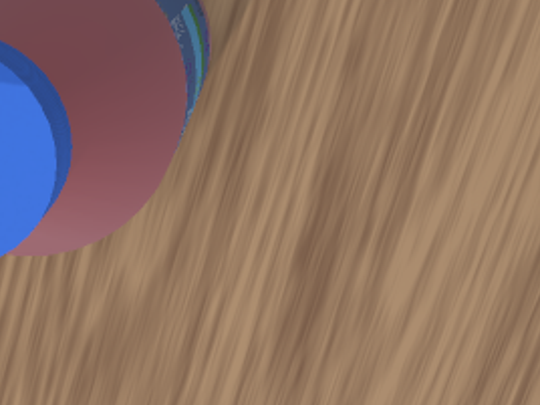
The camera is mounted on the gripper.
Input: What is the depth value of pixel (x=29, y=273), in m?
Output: It's 0.338 metres away.
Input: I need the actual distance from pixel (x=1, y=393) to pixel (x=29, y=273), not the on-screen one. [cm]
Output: About 3.8 centimetres, straight-line.
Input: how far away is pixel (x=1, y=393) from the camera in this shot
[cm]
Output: Approximately 34.6 centimetres.
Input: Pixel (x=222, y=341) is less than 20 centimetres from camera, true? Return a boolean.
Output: False
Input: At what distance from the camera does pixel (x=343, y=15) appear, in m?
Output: It's roughly 0.323 metres from the lens.
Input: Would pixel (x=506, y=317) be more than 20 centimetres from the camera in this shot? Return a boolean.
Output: True
